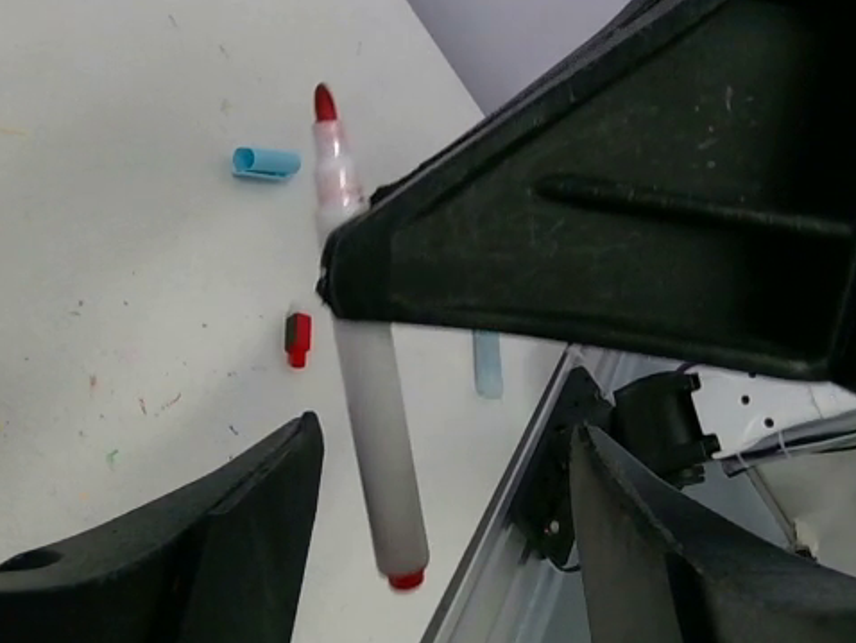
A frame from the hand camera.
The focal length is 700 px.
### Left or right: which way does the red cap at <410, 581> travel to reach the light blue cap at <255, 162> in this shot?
left

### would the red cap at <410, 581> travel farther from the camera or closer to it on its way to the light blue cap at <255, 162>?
farther

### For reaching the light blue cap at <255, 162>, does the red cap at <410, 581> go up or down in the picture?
up

